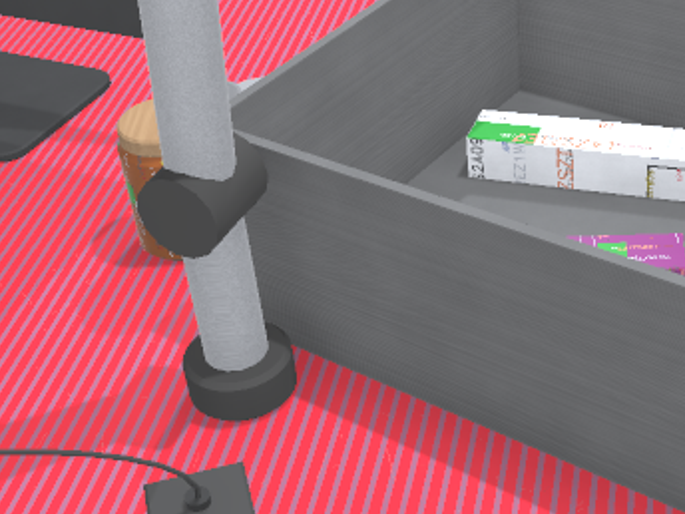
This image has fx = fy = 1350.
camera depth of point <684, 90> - 1128 millimetres
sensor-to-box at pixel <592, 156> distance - 1072 millimetres
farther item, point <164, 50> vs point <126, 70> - point <126, 70>
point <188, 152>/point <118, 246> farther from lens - point <118, 246>
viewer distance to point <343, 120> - 1034 millimetres
